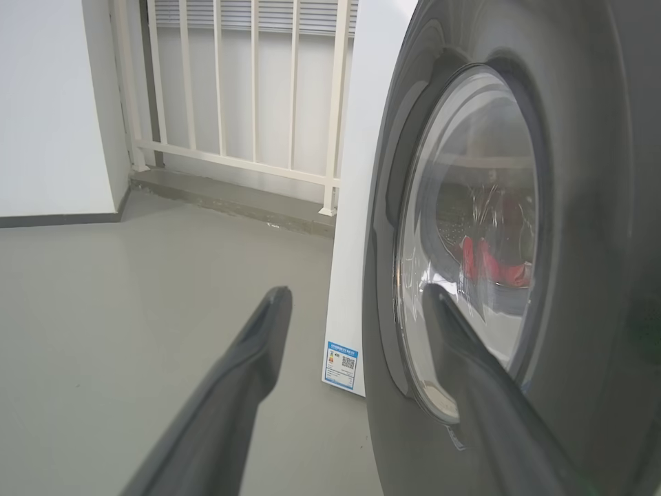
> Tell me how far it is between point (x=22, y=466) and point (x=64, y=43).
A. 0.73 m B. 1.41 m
B
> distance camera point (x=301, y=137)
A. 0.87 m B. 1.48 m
B
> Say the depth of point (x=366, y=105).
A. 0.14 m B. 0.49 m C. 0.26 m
B
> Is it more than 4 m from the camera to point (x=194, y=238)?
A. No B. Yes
A
